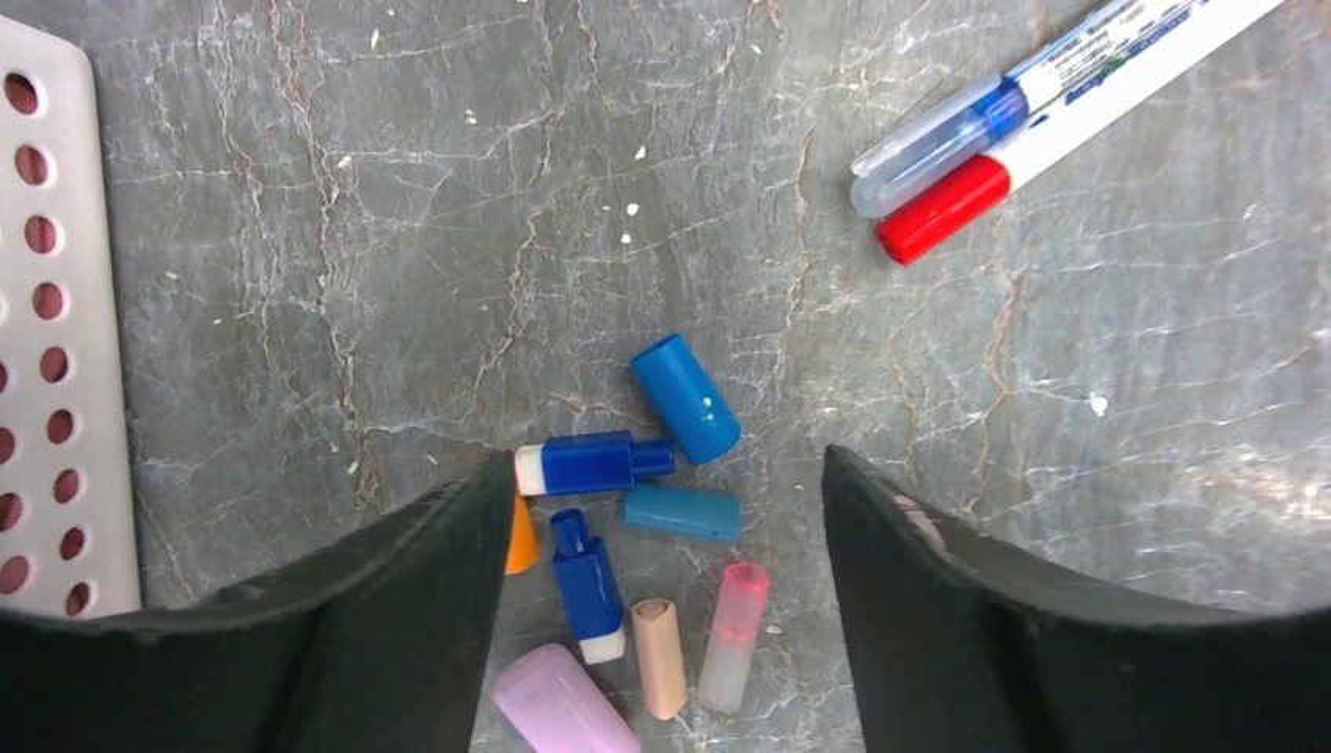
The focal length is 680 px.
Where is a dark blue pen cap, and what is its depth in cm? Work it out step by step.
Location: (696, 414)
Endpoints: (653, 345), (721, 454)
Size in the image = √((721 − 653)² + (454 − 345)²) = 128 px
Real size ≈ 3.1 cm
Depth = focal length × real size ÷ size in the image = 680 × 3.1 ÷ 128 = 16.5 cm
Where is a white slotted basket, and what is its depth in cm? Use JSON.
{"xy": [66, 502], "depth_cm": 16.0}
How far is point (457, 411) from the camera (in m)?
0.18
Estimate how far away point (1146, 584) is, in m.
0.19
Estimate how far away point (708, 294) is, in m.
0.17
